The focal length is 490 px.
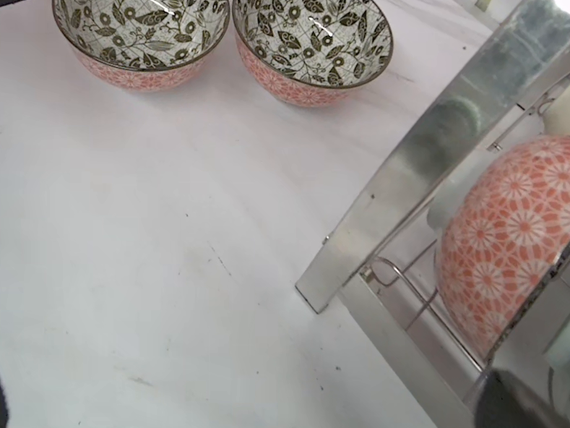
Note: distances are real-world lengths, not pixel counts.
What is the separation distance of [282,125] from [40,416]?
0.727ft

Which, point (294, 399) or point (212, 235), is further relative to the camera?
point (212, 235)

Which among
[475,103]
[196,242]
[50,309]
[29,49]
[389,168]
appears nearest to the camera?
[475,103]

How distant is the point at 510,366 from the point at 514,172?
0.465ft

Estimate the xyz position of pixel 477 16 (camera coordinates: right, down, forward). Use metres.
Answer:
(0.203, -0.198, 0.508)

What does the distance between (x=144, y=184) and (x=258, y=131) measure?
91 mm

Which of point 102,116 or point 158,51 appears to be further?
point 158,51

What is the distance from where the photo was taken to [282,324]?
0.962 ft

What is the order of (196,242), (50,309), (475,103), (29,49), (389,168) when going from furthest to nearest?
1. (29,49)
2. (196,242)
3. (50,309)
4. (389,168)
5. (475,103)

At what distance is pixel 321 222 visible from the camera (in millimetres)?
328

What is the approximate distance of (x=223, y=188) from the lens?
1.049ft

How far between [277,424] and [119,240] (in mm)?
127

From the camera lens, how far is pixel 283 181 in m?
0.335

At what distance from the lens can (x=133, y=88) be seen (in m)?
0.322

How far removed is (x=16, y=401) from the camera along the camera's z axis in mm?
243

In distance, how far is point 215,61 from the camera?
1.198 ft

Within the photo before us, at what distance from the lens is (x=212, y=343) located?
27.9 cm

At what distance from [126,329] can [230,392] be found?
0.063 m

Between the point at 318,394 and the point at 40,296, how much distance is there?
15.9 cm

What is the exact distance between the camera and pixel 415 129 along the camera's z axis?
0.185 metres

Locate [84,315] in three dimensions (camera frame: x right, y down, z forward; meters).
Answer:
(-0.110, 0.050, 0.266)

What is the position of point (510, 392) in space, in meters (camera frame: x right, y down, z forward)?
(0.039, 0.028, 0.096)

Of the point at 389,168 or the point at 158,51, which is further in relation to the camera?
the point at 158,51
